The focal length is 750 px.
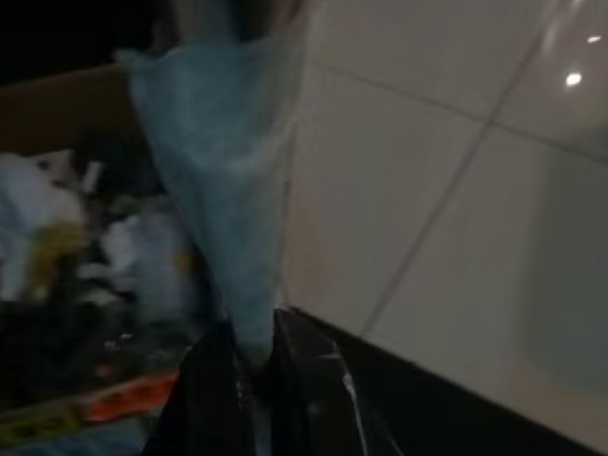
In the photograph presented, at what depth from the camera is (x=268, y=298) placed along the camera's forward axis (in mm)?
82

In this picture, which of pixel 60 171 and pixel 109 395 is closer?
pixel 109 395

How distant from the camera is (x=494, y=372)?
77.1 cm

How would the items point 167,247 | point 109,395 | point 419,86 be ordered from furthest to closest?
point 419,86, point 167,247, point 109,395

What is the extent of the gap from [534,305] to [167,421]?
782 mm

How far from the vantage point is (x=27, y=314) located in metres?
0.670

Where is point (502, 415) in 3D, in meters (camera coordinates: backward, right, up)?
(-0.736, 0.189, -0.182)

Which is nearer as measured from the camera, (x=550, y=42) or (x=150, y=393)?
(x=150, y=393)

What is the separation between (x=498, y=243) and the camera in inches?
33.73

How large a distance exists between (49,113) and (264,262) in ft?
2.595

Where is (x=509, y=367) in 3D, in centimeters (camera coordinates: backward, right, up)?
(-77.6, 20.5, -14.2)

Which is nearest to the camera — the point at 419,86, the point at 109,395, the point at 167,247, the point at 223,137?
the point at 223,137

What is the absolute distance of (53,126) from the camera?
0.820m

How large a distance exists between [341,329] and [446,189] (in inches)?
8.65

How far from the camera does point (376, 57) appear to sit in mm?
1008

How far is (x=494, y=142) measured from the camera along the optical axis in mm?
928

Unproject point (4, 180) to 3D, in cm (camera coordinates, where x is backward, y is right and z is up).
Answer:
(-72.3, -30.0, 4.8)

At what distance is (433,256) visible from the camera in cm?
84.0

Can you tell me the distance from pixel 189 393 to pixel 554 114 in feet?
3.080

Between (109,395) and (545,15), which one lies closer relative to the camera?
(109,395)

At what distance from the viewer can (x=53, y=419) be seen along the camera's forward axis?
22.60 inches

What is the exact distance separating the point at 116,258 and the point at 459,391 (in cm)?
36.0

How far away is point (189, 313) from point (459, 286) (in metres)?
0.295
